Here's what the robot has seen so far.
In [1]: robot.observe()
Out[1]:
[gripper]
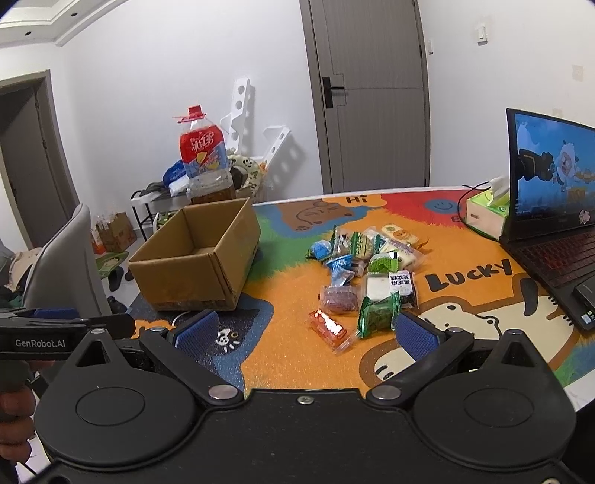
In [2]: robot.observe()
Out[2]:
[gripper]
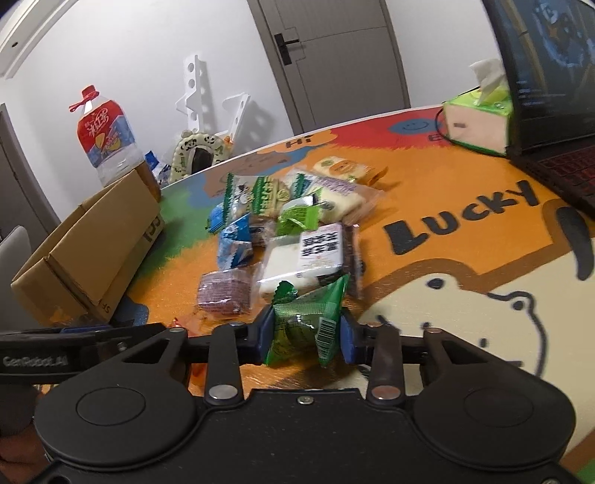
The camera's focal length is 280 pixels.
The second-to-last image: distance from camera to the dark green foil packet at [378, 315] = 0.310 metres
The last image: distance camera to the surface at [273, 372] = 0.156 metres
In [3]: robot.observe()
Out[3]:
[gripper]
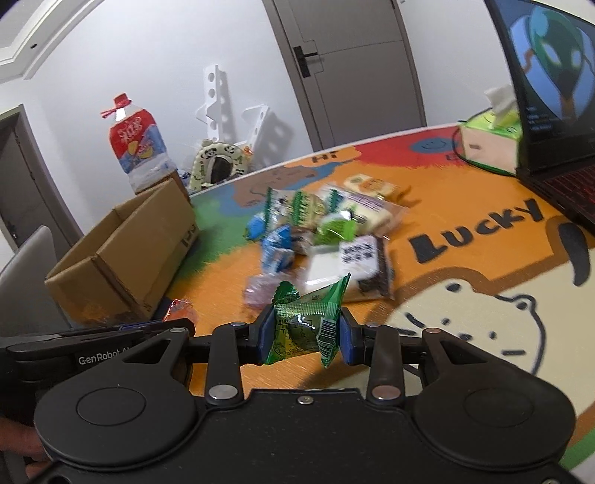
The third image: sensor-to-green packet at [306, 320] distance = 0.125 metres
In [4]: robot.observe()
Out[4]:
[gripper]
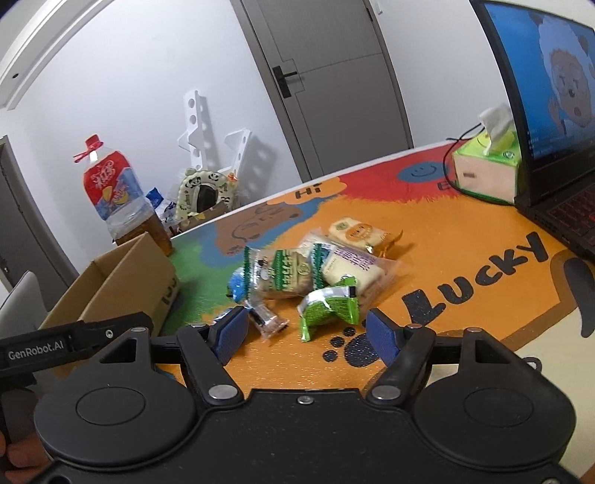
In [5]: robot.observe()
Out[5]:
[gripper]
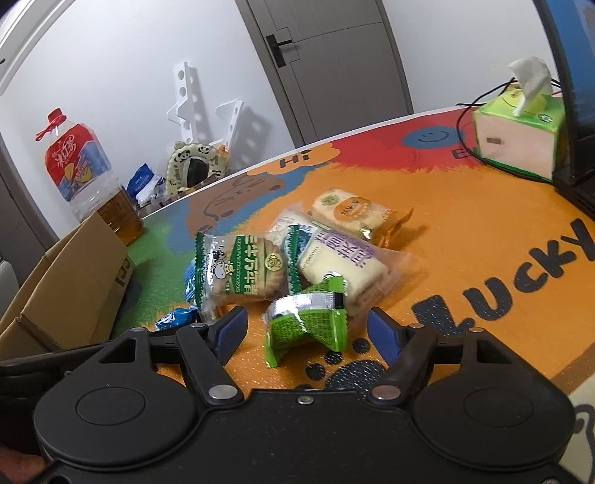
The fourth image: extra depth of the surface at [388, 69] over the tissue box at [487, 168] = 1.285 metres
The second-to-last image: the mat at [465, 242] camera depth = 0.261 metres
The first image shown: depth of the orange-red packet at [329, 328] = 0.313 metres
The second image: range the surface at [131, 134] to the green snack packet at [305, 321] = 0.512 metres
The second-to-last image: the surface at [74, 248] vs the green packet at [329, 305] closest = the green packet at [329, 305]
